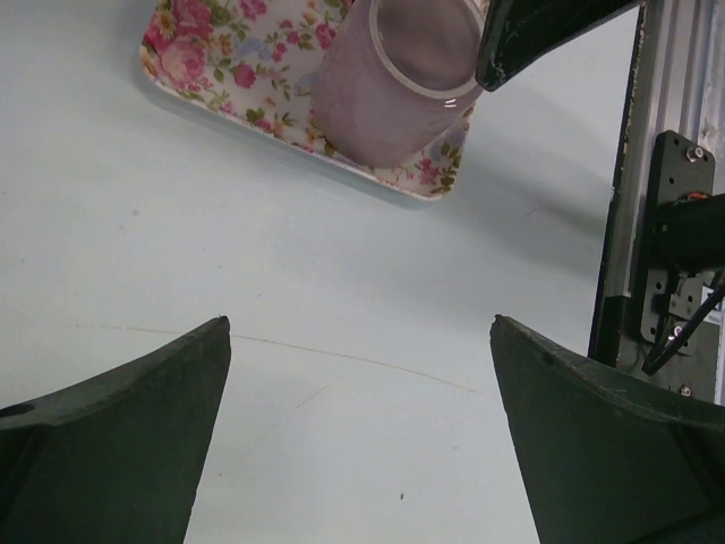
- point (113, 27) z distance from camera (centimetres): 26.3
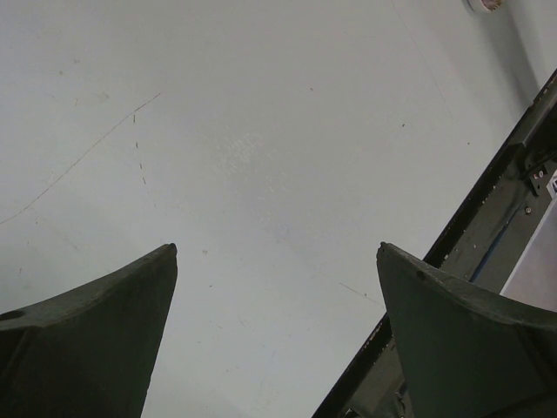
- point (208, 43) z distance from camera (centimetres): 27.4
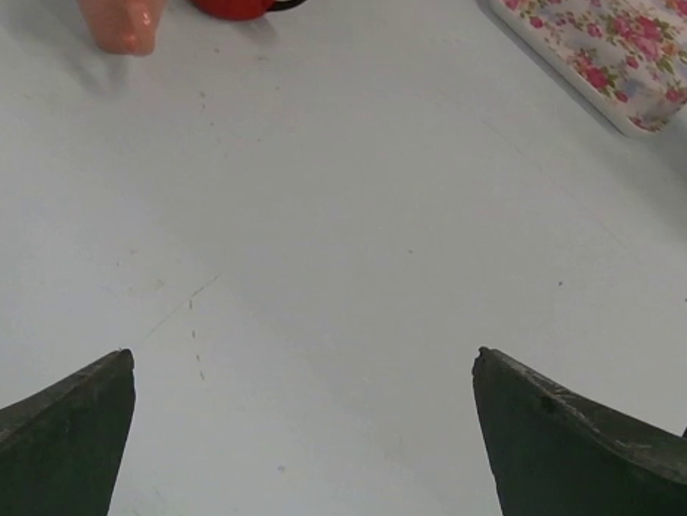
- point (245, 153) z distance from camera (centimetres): 42.5
